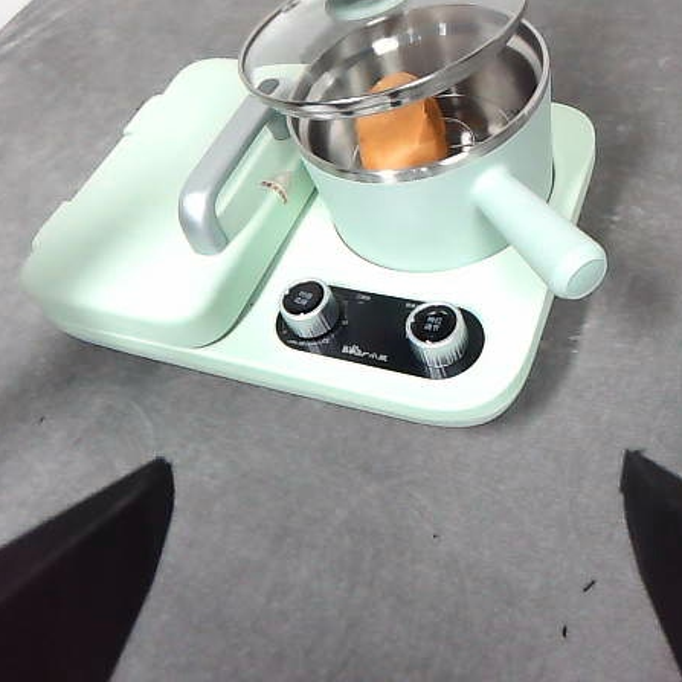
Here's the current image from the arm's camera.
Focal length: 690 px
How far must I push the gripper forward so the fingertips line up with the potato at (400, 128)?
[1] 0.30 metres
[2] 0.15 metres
1

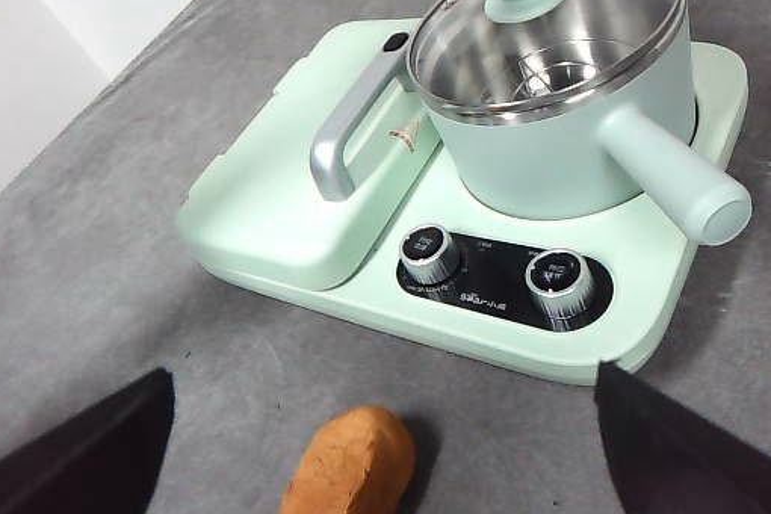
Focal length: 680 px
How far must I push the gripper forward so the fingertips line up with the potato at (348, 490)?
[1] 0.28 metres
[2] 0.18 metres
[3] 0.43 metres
2

